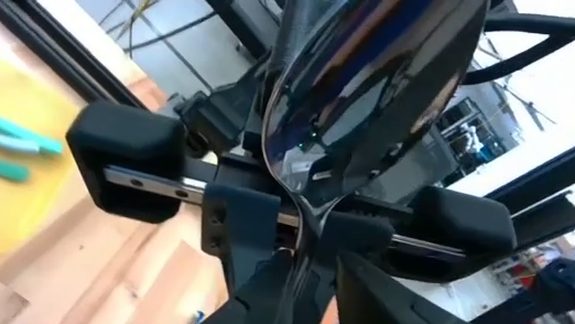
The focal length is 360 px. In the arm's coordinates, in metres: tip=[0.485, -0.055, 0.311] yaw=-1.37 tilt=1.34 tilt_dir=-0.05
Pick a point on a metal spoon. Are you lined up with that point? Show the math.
Metal spoon: at (369, 77)
Spot straight below the gripper: below the picture
Error right in the picture ~ -0.025 m
Error up in the picture ~ 0.026 m
Picture right, in the arm's axes = (cos(yaw), sin(yaw)) = (cos(-1.37), sin(-1.37)) = (0.199, -0.980)
Picture up, in the arm's axes = (-sin(yaw), cos(yaw)) = (0.980, 0.199)
Move = error right * picture right + error up * picture up = -0.025 * (0.199, -0.980) + 0.026 * (0.980, 0.199) = (0.021, 0.030) m
Target = tip + move = (0.485, -0.055) + (0.021, 0.030) = (0.506, -0.025) m
Length of the move = sqrt(0.021**2 + 0.030**2) = 0.037 m
Lined up (within 0.02 m)? 0.037 >= 0.02, so no
